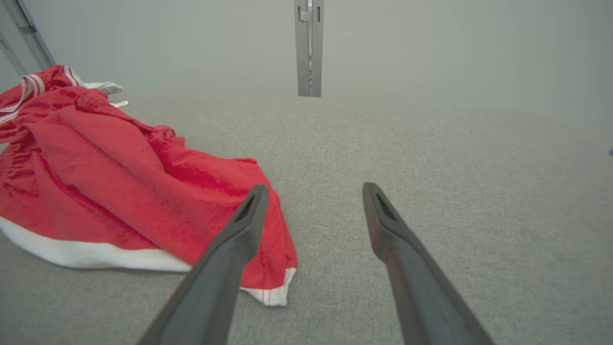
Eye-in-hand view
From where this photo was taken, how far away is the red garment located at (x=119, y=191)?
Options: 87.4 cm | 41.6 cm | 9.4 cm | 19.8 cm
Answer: 19.8 cm
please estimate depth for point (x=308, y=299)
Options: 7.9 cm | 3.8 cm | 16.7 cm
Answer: 16.7 cm
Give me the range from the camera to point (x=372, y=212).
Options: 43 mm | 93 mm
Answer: 93 mm
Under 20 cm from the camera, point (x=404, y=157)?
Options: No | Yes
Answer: No
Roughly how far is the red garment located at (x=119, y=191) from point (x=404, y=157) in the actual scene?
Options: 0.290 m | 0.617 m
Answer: 0.290 m
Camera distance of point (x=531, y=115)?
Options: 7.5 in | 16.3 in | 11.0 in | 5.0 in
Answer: 16.3 in
